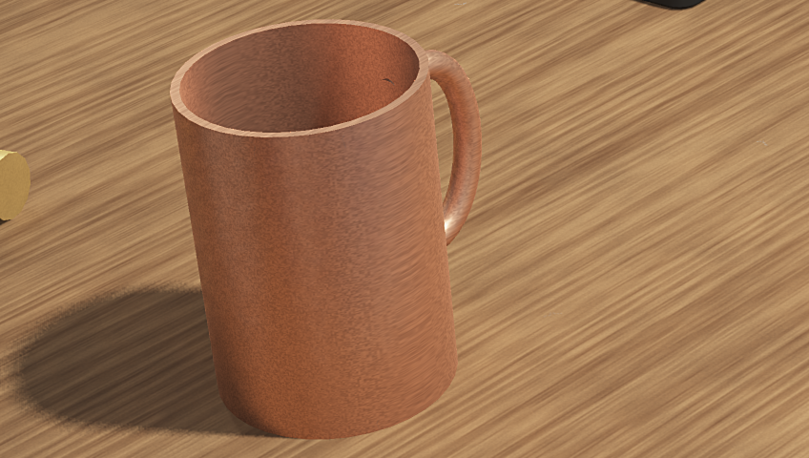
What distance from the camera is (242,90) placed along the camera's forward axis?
0.755 meters

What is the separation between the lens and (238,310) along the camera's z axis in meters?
0.724

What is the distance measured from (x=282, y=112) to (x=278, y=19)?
266 millimetres

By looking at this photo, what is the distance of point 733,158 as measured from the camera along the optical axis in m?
0.874

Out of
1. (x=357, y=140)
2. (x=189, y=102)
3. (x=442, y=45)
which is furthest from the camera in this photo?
(x=442, y=45)

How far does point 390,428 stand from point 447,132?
0.205m

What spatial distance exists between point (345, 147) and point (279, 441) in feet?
0.362

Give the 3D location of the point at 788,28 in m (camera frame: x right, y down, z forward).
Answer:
(0.164, -0.086, 0.968)

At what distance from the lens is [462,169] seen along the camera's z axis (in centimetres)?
78.8

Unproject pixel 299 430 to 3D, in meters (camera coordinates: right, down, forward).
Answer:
(-0.034, 0.066, 0.738)

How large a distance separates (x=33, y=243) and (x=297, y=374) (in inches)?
7.18

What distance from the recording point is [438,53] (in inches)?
29.93

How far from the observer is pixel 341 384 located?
0.727m

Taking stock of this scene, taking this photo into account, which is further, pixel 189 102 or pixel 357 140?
pixel 189 102

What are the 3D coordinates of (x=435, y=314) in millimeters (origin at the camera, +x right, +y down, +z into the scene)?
(10, 28, 739)

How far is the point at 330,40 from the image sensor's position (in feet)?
2.469

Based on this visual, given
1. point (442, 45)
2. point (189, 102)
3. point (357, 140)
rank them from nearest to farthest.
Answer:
1. point (357, 140)
2. point (189, 102)
3. point (442, 45)

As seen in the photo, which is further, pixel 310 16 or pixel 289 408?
pixel 310 16

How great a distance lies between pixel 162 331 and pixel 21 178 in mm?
119

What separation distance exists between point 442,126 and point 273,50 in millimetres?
177

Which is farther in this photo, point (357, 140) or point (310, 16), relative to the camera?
point (310, 16)

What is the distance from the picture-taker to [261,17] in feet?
3.373

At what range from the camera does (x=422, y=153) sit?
711 millimetres
